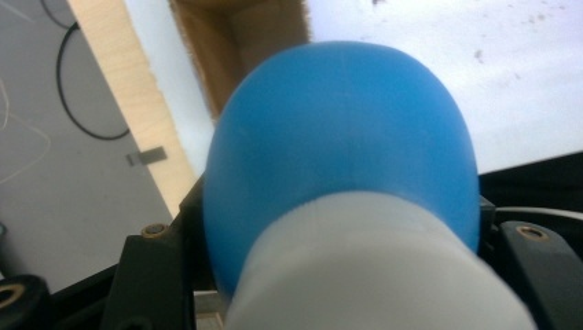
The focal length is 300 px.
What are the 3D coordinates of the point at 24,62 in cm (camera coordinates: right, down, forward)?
(-103.9, -39.9, 115.1)

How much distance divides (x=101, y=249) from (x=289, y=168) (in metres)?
1.698

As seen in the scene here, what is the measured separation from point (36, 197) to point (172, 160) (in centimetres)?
133.7

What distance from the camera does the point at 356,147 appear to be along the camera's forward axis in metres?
0.075

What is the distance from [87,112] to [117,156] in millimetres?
207

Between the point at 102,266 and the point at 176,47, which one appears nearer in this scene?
the point at 176,47

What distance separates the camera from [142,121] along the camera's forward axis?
454mm

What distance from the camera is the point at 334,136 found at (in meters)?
0.076

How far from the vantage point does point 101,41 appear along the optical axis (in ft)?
1.367

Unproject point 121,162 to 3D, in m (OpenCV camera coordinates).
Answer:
(-0.725, -0.010, 1.266)

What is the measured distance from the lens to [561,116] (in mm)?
383

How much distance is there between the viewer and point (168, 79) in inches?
16.48

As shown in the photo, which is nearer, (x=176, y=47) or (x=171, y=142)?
(x=176, y=47)

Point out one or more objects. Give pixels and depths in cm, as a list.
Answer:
- bottle [340,145]: 7.6 cm

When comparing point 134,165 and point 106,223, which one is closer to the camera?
point 134,165

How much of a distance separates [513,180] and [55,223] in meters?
1.767

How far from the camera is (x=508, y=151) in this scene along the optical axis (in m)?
0.406

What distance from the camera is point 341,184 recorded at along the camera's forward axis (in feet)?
0.240
